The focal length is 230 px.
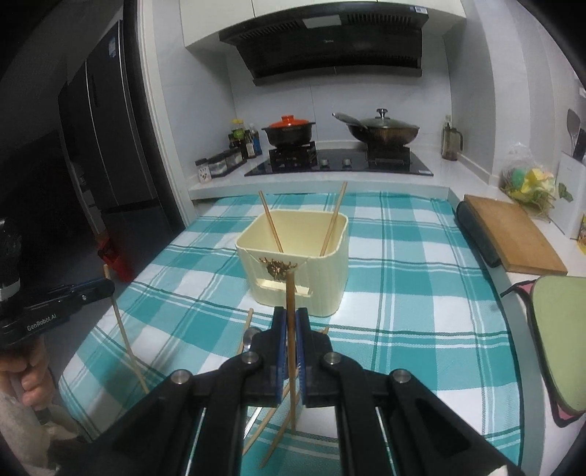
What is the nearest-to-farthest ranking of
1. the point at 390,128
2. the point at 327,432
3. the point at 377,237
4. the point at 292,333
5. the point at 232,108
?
1. the point at 292,333
2. the point at 327,432
3. the point at 377,237
4. the point at 390,128
5. the point at 232,108

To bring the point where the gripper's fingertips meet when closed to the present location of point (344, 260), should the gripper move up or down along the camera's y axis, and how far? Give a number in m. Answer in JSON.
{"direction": "up", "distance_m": 0.026}

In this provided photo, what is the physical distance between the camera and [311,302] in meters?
0.34

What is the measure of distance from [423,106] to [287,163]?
31.57 inches

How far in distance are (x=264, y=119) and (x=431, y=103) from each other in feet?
3.13

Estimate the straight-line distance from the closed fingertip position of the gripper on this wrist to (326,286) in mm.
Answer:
188

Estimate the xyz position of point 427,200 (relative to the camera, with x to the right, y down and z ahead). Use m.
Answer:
(0.443, -0.171, 0.611)

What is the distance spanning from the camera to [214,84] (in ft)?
2.98

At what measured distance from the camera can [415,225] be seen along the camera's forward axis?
517 millimetres

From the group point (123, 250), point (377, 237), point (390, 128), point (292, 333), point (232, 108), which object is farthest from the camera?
point (123, 250)

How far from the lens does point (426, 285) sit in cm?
35.6

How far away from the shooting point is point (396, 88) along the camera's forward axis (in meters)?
0.82

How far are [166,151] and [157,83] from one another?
307 mm

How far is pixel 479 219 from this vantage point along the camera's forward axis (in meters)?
0.38

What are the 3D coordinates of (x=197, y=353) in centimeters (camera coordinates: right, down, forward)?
(-15.0, 16.3, 32.0)

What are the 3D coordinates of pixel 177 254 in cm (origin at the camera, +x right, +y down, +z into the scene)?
(-31.3, 0.3, 57.6)

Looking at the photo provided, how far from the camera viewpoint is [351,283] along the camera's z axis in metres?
0.40

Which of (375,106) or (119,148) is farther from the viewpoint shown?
(375,106)

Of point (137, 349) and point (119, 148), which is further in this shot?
point (119, 148)

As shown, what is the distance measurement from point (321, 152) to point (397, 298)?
35.77 inches

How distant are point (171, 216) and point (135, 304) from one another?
23.73 inches

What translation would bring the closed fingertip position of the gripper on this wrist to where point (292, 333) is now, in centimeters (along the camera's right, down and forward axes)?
(0.0, 0.6, -1.6)

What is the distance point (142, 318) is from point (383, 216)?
0.64 meters

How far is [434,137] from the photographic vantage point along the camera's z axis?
91.0 centimetres

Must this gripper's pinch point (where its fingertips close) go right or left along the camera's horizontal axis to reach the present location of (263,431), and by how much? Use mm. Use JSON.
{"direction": "left", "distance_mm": 34}

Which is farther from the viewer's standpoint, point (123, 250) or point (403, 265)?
point (123, 250)

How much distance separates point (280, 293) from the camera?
35.2 cm
